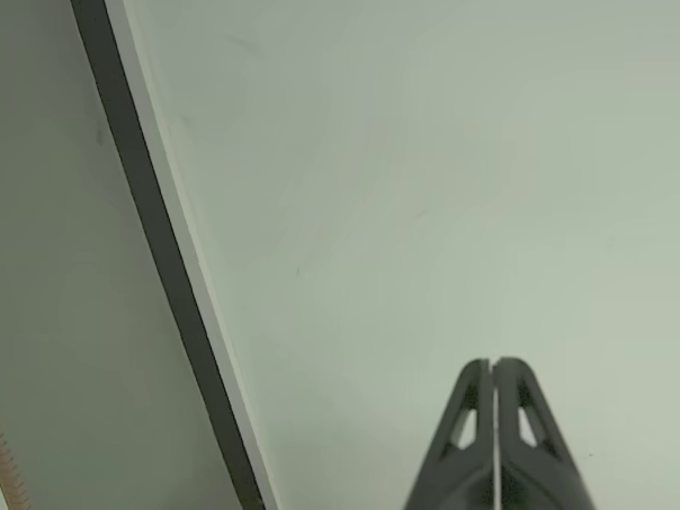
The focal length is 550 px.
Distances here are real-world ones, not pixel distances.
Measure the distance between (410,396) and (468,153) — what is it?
1.192 feet

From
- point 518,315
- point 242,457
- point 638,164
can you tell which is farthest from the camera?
point 242,457

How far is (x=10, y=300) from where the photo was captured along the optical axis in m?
0.62

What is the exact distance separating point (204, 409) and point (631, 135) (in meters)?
0.72

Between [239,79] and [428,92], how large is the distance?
0.728ft

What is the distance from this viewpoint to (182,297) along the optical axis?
2.752 feet

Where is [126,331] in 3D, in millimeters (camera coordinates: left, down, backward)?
(259, 99, -762)

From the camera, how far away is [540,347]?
0.71 metres

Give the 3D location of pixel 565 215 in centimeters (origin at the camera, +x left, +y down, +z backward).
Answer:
(-27.6, -5.3, -64.9)

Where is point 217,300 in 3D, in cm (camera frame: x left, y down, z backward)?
(16.4, 6.6, -83.4)

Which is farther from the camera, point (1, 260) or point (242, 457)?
point (242, 457)

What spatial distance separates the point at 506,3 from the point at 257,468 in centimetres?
75.9

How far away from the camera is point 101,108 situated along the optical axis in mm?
766

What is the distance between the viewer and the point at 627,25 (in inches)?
22.26

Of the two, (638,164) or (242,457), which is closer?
(638,164)

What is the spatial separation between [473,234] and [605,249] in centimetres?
16.9

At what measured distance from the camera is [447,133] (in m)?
0.66

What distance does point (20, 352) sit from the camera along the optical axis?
62.0 centimetres

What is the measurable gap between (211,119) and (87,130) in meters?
0.14

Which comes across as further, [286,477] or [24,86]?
[286,477]

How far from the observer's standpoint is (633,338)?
0.67 m

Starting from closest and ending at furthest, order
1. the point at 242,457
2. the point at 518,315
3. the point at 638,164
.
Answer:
the point at 638,164
the point at 518,315
the point at 242,457

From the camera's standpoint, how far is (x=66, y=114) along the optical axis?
28.05 inches
